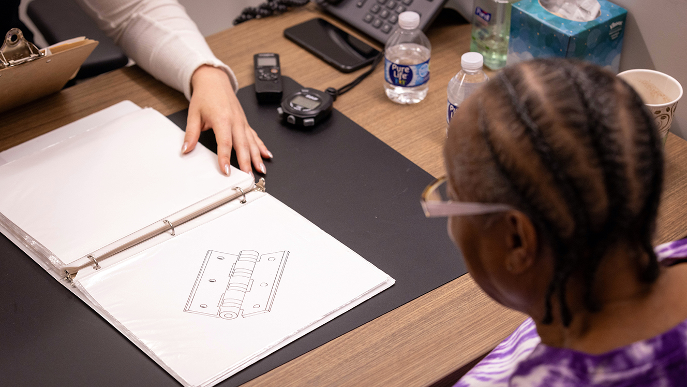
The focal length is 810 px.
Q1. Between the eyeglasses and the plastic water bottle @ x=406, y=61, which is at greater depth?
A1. The plastic water bottle.

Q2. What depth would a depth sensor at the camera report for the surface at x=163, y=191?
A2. Roughly 110.9 centimeters.

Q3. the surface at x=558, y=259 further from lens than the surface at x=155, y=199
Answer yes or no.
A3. No.

